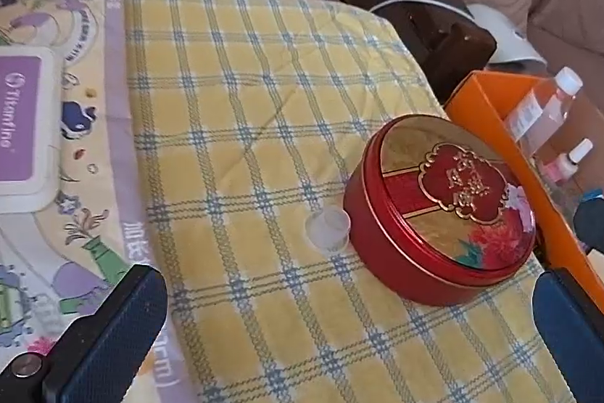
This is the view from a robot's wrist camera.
Planning a pinch grasp: is the red round tin narrower than the 20 cm finger gap? -> Yes
From this vantage point, how far off is the red round tin? Measure in cm. No need to be exact. -> 22 cm.
